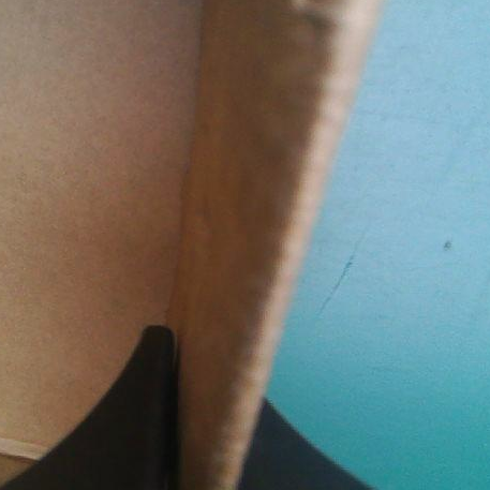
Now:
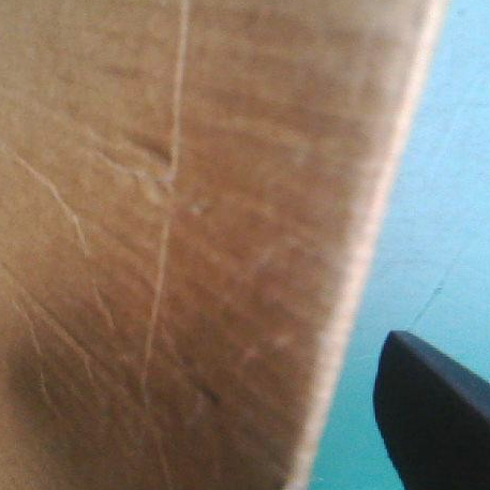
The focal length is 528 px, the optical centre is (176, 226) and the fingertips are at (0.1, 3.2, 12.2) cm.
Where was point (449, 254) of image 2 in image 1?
[357, 235]
